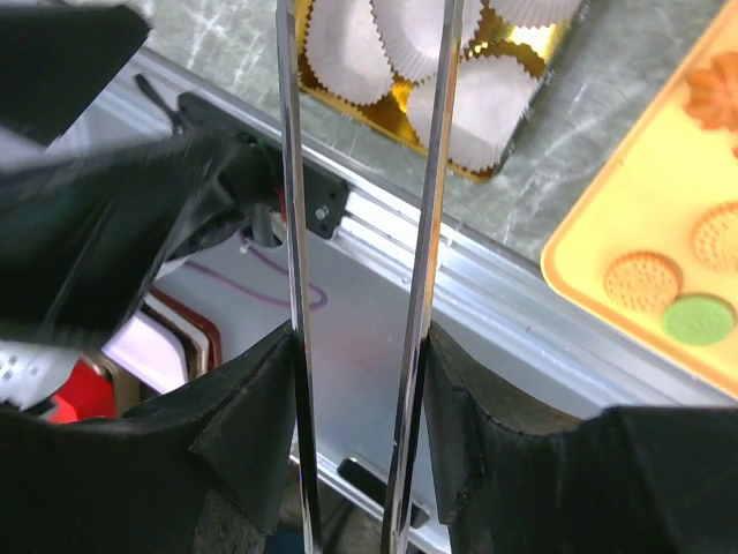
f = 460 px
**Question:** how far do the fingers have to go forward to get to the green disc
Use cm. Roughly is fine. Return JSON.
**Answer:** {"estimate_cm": 10}

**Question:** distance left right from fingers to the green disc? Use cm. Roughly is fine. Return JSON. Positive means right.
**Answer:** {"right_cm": 23}

